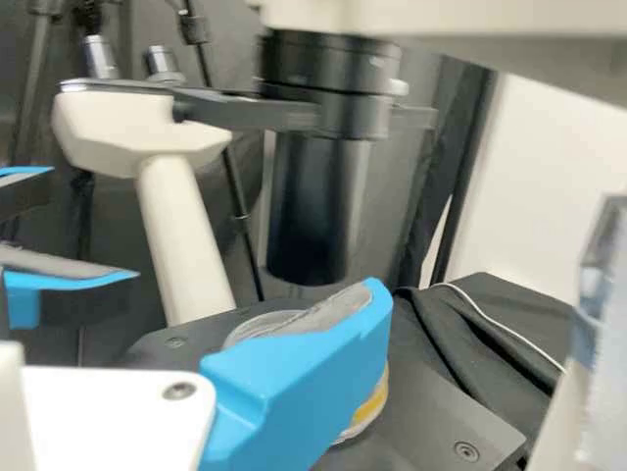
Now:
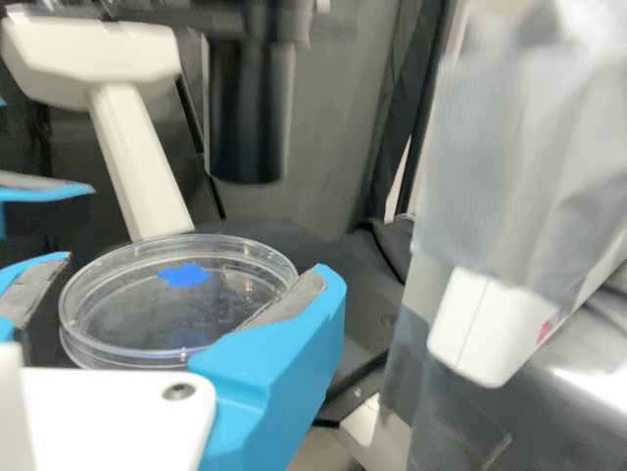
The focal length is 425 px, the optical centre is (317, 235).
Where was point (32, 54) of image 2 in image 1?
[85, 126]
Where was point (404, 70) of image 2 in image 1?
[444, 134]
